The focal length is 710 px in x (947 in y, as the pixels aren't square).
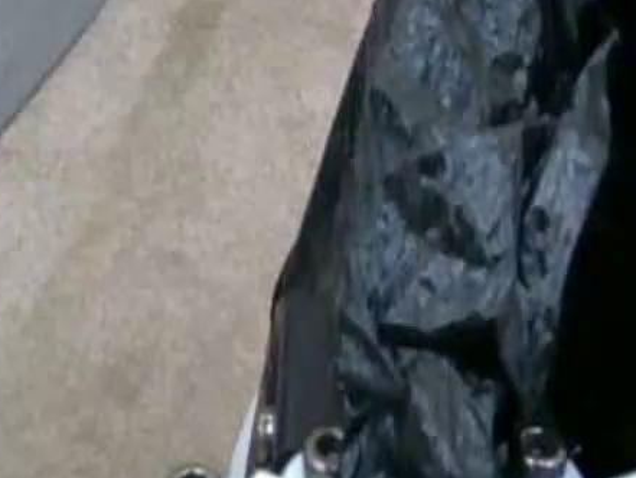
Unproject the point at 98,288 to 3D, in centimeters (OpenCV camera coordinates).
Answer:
(-17.0, 2.9, 55.4)

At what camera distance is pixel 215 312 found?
1.824ft

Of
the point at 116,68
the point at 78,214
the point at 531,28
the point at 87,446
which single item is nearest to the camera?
the point at 531,28

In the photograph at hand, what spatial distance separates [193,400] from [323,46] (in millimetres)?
368

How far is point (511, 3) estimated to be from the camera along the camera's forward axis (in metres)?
0.122

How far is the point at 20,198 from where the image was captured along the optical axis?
592mm

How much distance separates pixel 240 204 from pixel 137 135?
0.112 meters

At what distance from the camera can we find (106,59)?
0.706m

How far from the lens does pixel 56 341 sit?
1.714 ft

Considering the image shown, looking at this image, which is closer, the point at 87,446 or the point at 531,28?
the point at 531,28

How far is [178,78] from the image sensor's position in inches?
27.77

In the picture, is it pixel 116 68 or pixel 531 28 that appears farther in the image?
pixel 116 68

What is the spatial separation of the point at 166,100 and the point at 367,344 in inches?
24.14

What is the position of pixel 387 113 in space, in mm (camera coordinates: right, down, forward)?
(11, -15, 114)

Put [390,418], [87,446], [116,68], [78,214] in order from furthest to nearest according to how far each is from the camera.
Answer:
[116,68]
[78,214]
[87,446]
[390,418]

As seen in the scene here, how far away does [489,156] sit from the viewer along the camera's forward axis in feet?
0.362

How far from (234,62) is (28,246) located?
0.261 meters

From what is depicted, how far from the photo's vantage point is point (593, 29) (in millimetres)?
134

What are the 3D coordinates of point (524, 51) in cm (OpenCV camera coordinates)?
(3.5, -2.4, 12.1)

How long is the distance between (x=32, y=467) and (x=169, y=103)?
1.008 ft

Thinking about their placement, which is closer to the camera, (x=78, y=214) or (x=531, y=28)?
(x=531, y=28)

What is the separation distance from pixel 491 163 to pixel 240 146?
0.567 metres

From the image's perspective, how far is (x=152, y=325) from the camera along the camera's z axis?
54.1cm
